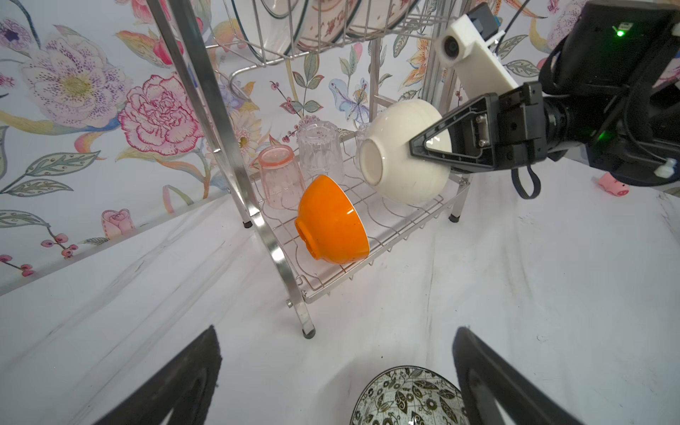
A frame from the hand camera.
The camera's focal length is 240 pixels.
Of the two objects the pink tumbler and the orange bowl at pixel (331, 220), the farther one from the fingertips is the pink tumbler.
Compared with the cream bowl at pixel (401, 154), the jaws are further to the left in the image.
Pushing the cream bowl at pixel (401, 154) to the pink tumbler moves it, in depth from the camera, farther
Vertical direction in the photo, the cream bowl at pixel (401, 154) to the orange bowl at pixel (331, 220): down.
